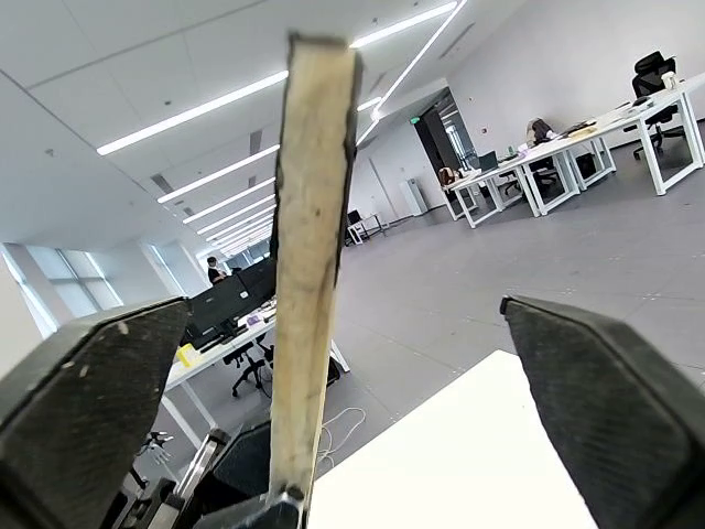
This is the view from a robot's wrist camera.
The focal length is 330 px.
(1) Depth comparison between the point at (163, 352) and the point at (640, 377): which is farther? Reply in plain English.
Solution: In terms of distance to the camera, between the point at (163, 352) and the point at (640, 377) the larger belongs to the point at (163, 352).
